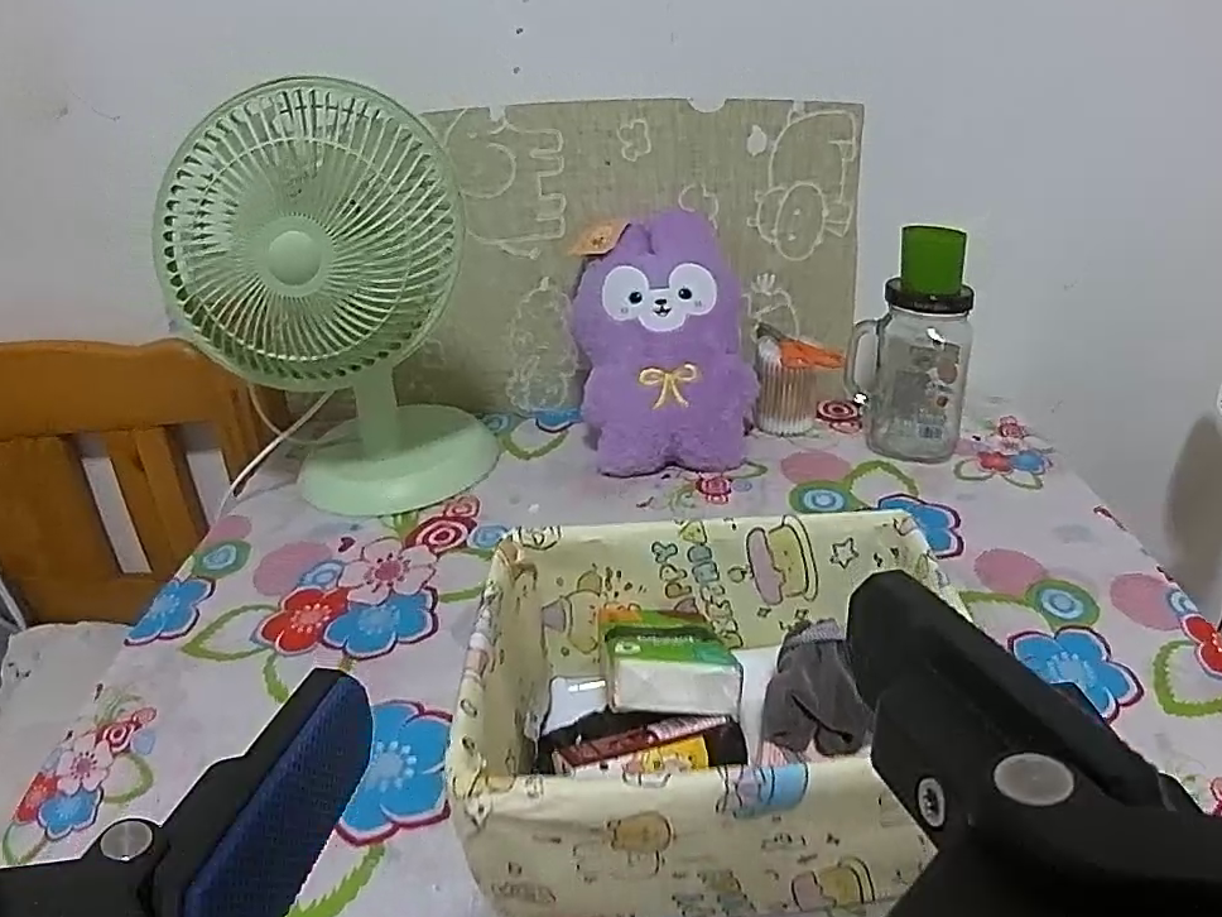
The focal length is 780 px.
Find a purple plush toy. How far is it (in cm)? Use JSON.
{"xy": [655, 316], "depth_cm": 59.0}
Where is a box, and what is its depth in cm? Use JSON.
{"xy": [817, 834], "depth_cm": 23.6}
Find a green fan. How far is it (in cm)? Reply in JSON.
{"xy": [304, 212], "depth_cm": 41.2}
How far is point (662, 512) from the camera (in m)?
0.55
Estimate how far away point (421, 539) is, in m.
0.52
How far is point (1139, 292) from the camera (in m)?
0.71
